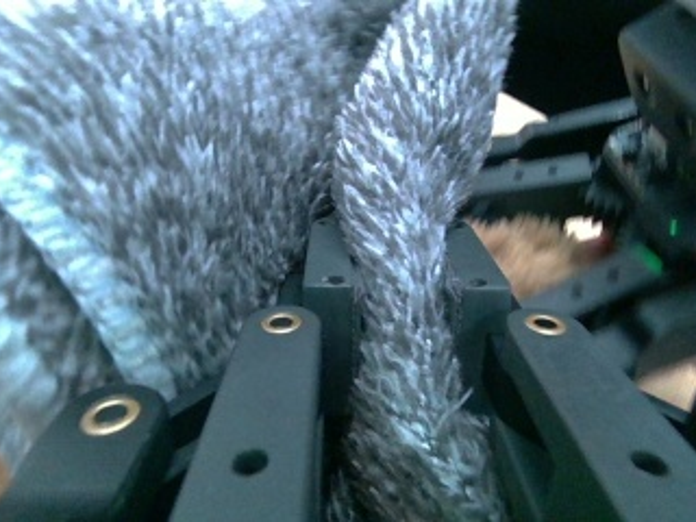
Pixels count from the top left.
Query: In this photo, does the spot at 503,366 lie less than 170 mm from the point the shot was taken from?
Result: yes
Query: In this photo, does the spot at 142,296 lie less than 70 mm from the point the shot was taken from?
Result: no
Query: In this photo, does the spot at 660,231 lie less than 200 mm from the point the shot was taken from?
Result: yes
